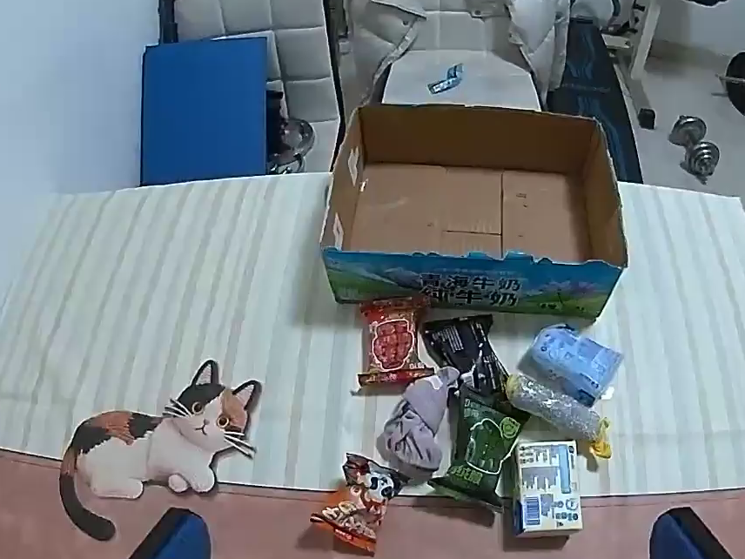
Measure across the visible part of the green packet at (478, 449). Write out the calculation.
Real size ≈ 10.3 cm
Opposite edges: (464, 500), (493, 401)
Apparent size = √((493 − 464)² + (500 − 401)²) = 103 px
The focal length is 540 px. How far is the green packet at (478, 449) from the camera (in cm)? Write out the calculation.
Distance = focal length × real size ÷ apparent size = 540 × 10.3 ÷ 103 = 54.0 cm
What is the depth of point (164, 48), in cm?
90.0
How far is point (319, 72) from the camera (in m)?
1.080
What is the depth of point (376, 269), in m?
0.561
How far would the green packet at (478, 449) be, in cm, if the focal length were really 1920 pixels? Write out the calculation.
Distance = focal length × real size ÷ apparent size = 1920 × 10.3 ÷ 103 = 192.0 cm
